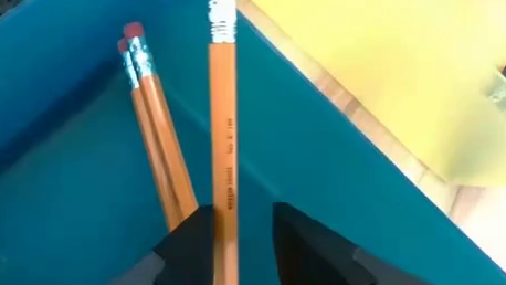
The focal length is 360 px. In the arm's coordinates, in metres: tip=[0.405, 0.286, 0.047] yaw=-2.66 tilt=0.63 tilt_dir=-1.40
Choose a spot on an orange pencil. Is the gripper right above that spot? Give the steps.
Orange pencil: pixel (222, 109)
Going straight down, the gripper lands at: (209, 227)
Error right in the picture ≈ -0.011 m (as if seen from straight overhead; perspective puts the point's pixel right of the landing spot)
Error up in the picture ≈ 0.026 m
Picture right, in the arm's axes = (cos(yaw), sin(yaw)) = (cos(-2.66), sin(-2.66)) = (-0.886, -0.463)
Picture up, in the arm's axes = (-sin(yaw), cos(yaw)) = (0.463, -0.886)
Move = error right × picture right + error up × picture up = -0.011 × (-0.886, -0.463) + 0.026 × (0.463, -0.886) = (0.022, -0.018) m
Target = tip + move = (0.405, 0.286) + (0.022, -0.018) = (0.427, 0.268) m
Distance to move = √(0.022² + (-0.018)²) = 0.028 m
Lined up (within 0.02 m)? 0.028 ≥ 0.02, so no
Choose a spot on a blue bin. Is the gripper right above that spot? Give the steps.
Blue bin: pixel (18, 176)
Going straight down, the gripper lands at: (209, 227)
Error right in the picture ≈ -0.077 m
Error up in the picture ≈ 0.019 m
Picture right, in the arm's axes = (cos(yaw), sin(yaw)) = (cos(-2.66), sin(-2.66)) = (-0.886, -0.463)
Picture up, in the arm's axes = (-sin(yaw), cos(yaw)) = (0.463, -0.886)
Move = error right × picture right + error up × picture up = -0.077 × (-0.886, -0.463) + 0.019 × (0.463, -0.886) = (0.077, 0.019) m
Target = tip + move = (0.405, 0.286) + (0.077, 0.019) = (0.482, 0.305) m
Distance to move = √(0.077² + 0.019²) = 0.079 m
Lined up (within 0.02 m)? 0.079 ≥ 0.02, so no
